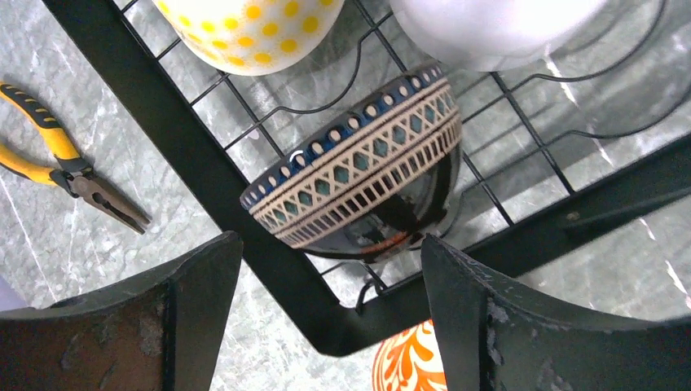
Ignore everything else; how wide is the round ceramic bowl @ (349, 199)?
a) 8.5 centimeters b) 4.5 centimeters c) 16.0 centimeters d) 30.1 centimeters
a
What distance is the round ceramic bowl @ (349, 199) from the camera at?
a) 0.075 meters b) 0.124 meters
b
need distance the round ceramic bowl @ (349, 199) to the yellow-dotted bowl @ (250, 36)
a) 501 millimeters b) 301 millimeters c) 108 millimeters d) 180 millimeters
c
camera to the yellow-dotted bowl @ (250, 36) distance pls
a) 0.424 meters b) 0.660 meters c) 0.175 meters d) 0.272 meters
c
